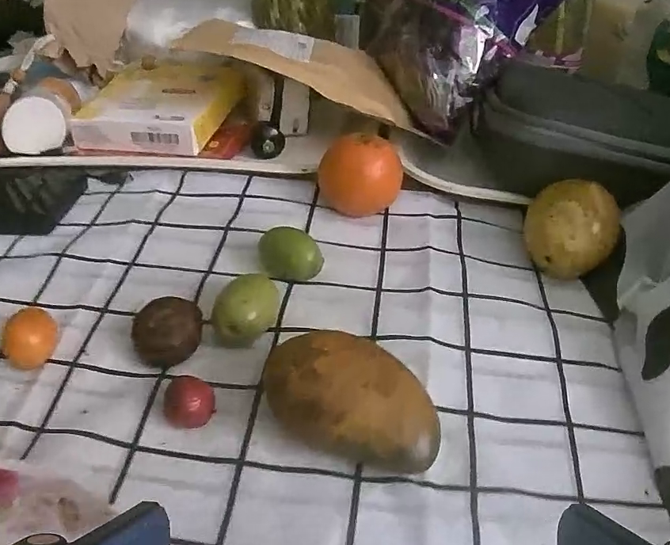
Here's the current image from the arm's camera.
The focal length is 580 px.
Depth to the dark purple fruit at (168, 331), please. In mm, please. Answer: Close to 260 mm.
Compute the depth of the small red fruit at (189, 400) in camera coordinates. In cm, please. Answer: That's 23.2 cm.
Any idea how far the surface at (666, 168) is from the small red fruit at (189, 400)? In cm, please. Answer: They're about 30.5 cm apart.
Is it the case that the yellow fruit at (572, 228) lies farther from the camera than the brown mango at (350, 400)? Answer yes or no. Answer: yes
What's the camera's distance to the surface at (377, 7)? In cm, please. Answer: Around 75.3 cm.
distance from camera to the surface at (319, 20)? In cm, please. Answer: Depth: 49.4 cm.
